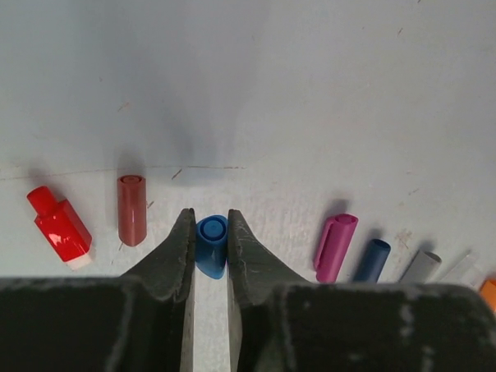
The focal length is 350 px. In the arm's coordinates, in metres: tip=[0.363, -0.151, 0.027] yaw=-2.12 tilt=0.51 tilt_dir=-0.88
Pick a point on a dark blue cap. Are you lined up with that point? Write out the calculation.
Dark blue cap: pixel (210, 236)
Spot straight below the gripper: (206, 196)
Gap right in the image ≈ -0.006 m
Gap up in the image ≈ 0.007 m (as if seen from straight overhead; perspective puts the point's pixel below the landing spot)
Image right, in the arm's axes = (cos(yaw), sin(yaw)) = (cos(-2.12), sin(-2.12)) = (-0.522, -0.853)
Image up, in the arm's axes = (-sin(yaw), cos(yaw)) = (0.853, -0.522)
Move = gap right * image right + gap up * image up = -0.006 * (-0.522, -0.853) + 0.007 * (0.853, -0.522) = (0.009, 0.001) m
Target = tip + move = (0.363, -0.151) + (0.009, 0.001) = (0.372, -0.150) m
Length of the move = sqrt(0.009^2 + 0.001^2) = 0.009 m
Lined up (within 0.02 m)? 0.009 < 0.02, so yes
